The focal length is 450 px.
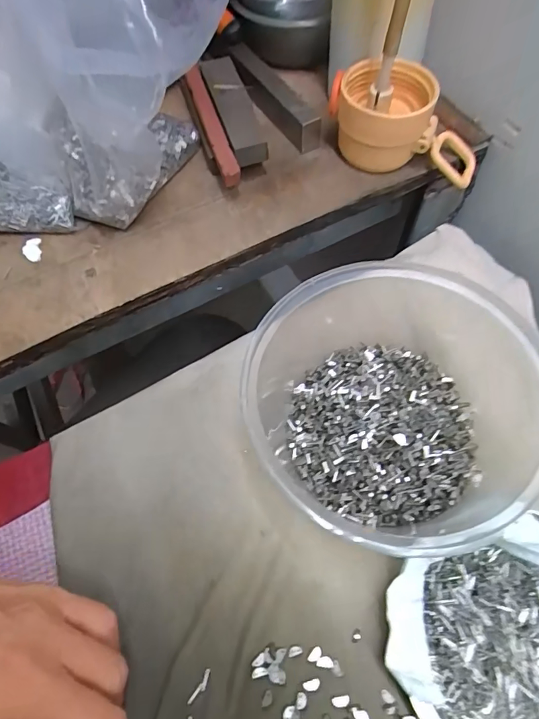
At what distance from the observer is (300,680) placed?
20.9 centimetres

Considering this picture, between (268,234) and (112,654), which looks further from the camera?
(268,234)

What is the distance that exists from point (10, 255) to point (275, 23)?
0.27 metres

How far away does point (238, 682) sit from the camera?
210 millimetres

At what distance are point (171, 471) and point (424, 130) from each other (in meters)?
0.28

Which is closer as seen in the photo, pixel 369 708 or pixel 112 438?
pixel 369 708

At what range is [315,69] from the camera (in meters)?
0.40

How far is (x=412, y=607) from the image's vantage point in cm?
20.3

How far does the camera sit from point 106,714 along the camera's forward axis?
174mm

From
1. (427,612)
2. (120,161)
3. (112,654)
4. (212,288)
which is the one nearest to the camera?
(112,654)

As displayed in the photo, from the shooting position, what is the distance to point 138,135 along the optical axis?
273mm

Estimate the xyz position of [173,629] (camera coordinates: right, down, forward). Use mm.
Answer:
(-47, 133, 221)

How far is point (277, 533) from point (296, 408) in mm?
71

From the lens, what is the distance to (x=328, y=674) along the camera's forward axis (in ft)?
0.69

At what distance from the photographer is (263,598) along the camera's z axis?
22.4cm

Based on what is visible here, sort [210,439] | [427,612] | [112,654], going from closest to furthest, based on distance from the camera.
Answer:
[112,654], [427,612], [210,439]

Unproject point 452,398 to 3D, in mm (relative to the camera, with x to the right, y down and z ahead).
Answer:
(105, 22, 256)

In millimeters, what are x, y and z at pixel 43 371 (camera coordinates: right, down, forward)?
(-167, 9, 332)

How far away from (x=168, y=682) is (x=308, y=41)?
0.44m

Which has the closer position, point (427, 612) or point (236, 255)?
point (427, 612)

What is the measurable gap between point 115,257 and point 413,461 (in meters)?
0.23

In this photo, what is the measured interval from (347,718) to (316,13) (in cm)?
44.2

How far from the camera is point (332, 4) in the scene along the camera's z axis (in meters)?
0.33
